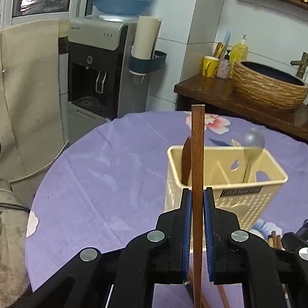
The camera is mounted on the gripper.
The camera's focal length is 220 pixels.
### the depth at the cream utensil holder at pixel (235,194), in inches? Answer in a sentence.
In camera coordinates, the cream utensil holder at pixel (235,194) has a depth of 9.0 inches.

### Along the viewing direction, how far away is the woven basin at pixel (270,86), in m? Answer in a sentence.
The camera sees the woven basin at pixel (270,86) at a depth of 0.745 metres.

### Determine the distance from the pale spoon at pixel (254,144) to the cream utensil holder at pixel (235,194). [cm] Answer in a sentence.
The 3D distance between the pale spoon at pixel (254,144) and the cream utensil holder at pixel (235,194) comes to 9.0 centimetres.

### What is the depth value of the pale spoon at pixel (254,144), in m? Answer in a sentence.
Looking through the camera, the pale spoon at pixel (254,144) is about 0.277 metres away.

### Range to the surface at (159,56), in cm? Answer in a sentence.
The depth of the surface at (159,56) is 86.0 centimetres.

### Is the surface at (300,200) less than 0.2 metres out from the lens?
no

